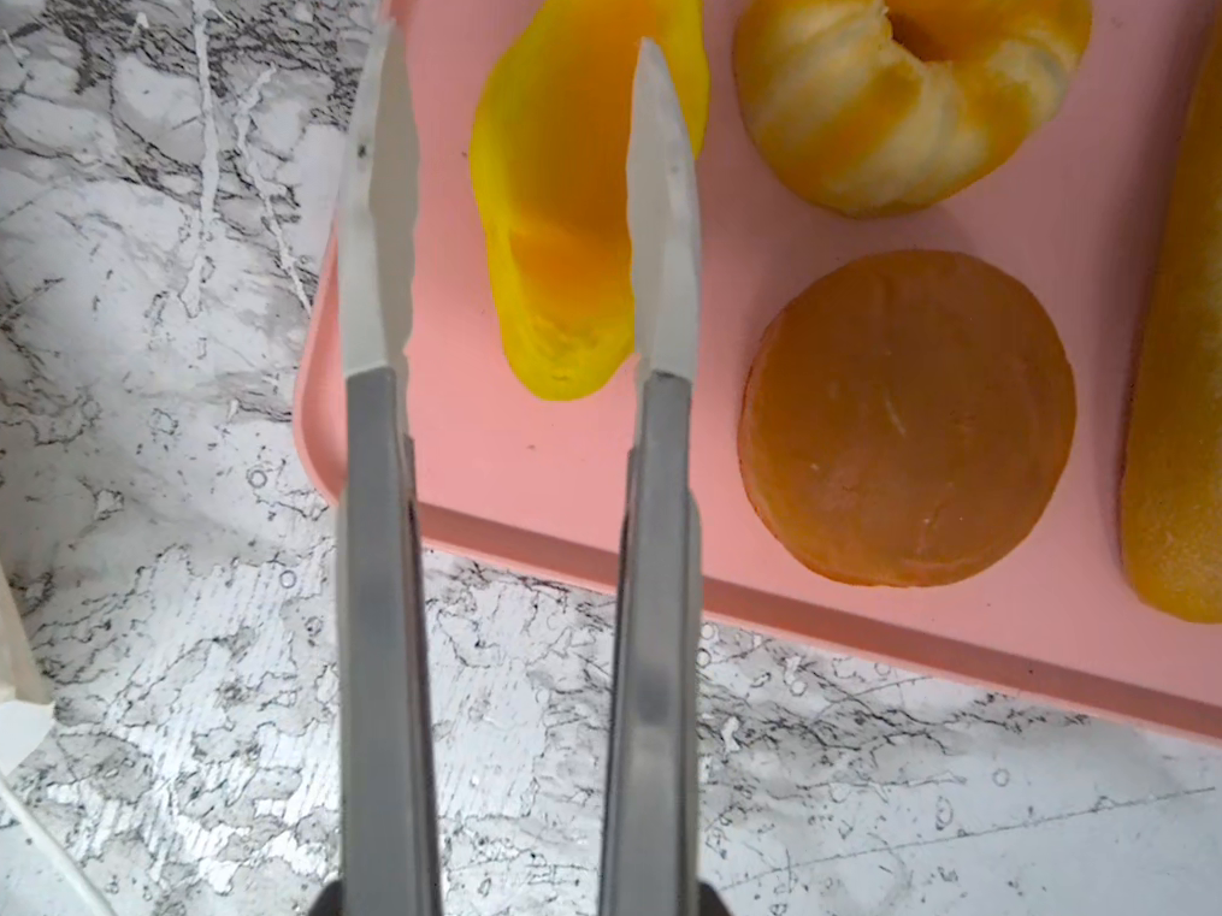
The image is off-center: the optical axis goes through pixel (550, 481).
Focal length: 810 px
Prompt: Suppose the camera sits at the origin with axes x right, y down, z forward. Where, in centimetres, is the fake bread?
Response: 10.9, -11.8, 22.9

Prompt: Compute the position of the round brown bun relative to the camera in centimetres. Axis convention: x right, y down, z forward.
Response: 10.0, -1.3, 21.3

